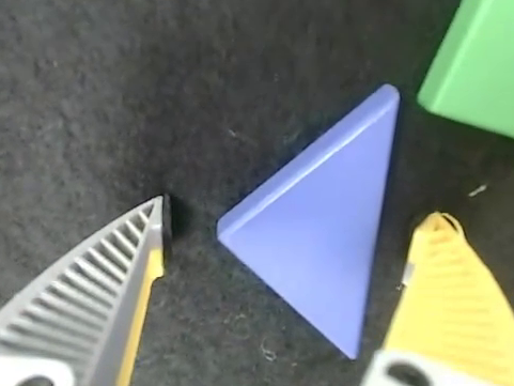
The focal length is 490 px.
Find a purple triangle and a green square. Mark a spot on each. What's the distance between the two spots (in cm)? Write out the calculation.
Purple triangle: pixel (322, 231), depth ~ 10.7 cm
Green square: pixel (493, 48), depth ~ 8.7 cm
Offset in the image plane ~ 4.4 cm
Depth offset = 10.7 - 8.7 = 2.0 cm
Total distance = sqrt(offset in the image plane**2 + depth offset**2) = sqrt(4.4**2 + 2.0**2) = 4.8 cm
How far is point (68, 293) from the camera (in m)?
0.091
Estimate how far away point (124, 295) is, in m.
0.092
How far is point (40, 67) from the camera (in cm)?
9.7
